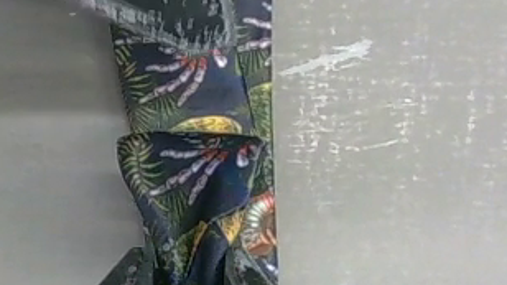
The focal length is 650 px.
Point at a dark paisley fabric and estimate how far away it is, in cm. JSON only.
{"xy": [195, 152], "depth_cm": 15.2}
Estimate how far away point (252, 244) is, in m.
0.19
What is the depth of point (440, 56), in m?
0.19
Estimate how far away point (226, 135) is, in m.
0.16
